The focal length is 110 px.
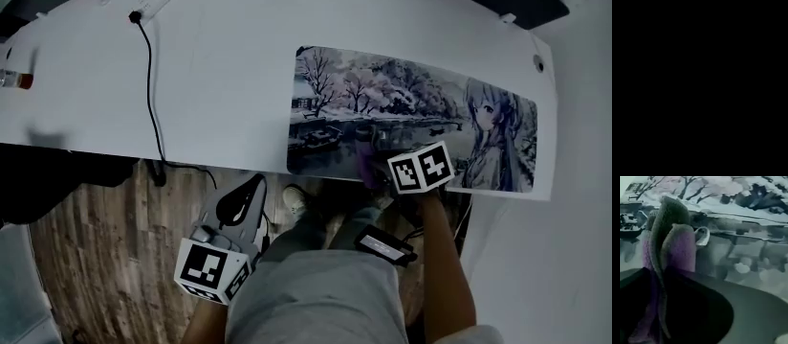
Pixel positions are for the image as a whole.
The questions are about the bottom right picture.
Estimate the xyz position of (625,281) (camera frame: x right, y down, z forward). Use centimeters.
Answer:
(-5.2, 1.9, 7.1)

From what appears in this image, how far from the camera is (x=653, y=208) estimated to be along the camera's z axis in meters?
0.15

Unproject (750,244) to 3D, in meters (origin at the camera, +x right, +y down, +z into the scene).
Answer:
(0.049, -0.014, 0.125)

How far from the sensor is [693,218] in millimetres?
138

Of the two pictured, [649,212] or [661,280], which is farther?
[649,212]

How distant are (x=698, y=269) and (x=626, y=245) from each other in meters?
0.11

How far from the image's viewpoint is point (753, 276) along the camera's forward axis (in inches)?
4.76

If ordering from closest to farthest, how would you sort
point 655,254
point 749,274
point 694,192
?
point 655,254, point 749,274, point 694,192

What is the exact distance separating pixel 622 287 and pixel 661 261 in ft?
0.15

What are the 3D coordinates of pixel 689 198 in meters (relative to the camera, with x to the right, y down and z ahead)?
(-0.017, -0.083, 0.143)

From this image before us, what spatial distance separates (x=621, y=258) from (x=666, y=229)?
10.3cm

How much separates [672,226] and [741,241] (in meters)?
0.07

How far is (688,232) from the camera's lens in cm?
10.9

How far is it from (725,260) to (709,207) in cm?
6.6

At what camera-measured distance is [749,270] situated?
12.2cm

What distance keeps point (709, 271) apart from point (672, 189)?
130mm

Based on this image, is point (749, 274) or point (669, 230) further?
point (749, 274)

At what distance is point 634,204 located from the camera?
0.520ft

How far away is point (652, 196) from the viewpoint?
0.506ft

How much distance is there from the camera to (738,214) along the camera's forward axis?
0.428 feet

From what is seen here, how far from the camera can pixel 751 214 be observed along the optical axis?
128 mm

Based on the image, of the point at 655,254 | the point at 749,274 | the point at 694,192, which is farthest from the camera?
the point at 694,192

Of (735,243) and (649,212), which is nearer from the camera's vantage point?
(735,243)
